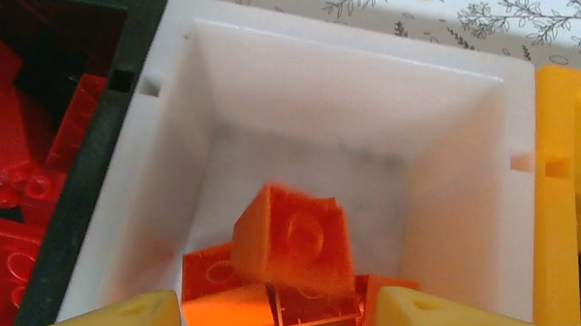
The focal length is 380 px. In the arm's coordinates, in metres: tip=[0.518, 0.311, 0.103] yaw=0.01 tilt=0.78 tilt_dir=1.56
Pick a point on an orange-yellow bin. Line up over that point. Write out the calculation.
Orange-yellow bin: at (557, 221)
Spot straight below the gripper: (275, 302)
Gap right in the picture ≈ 0.077 m
Gap up in the picture ≈ 0.020 m
Picture right, in the arm's axes = (cos(yaw), sin(yaw)) = (cos(0.01), sin(0.01)) = (1.000, 0.010)
Picture up, in the arm's axes = (-sin(yaw), cos(yaw)) = (-0.010, 1.000)
Move = gap right × picture right + gap up × picture up = 0.077 × (1.000, 0.010) + 0.020 × (-0.010, 1.000) = (0.077, 0.021) m
New position = tip + move = (0.518, 0.311) + (0.077, 0.021) = (0.595, 0.332) m
Distance to move = √(0.077² + 0.021²) = 0.080 m
Already lined up (within 0.02 m)? 0.080 ≥ 0.02, so no
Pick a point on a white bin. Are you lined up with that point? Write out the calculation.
White bin: at (368, 95)
Spot straight below the gripper: (275, 302)
Gap right in the picture ≈ 0.035 m
Gap up in the picture ≈ 0.072 m
Picture right, in the arm's axes = (cos(yaw), sin(yaw)) = (cos(0.01), sin(0.01)) = (1.000, 0.010)
Picture up, in the arm's axes = (-sin(yaw), cos(yaw)) = (-0.010, 1.000)
Move = gap right × picture right + gap up × picture up = 0.035 × (1.000, 0.010) + 0.072 × (-0.010, 1.000) = (0.034, 0.072) m
New position = tip + move = (0.518, 0.311) + (0.034, 0.072) = (0.552, 0.383) m
Distance to move = √(0.034² + 0.072²) = 0.080 m
Lined up (within 0.02 m)? 0.080 ≥ 0.02, so no
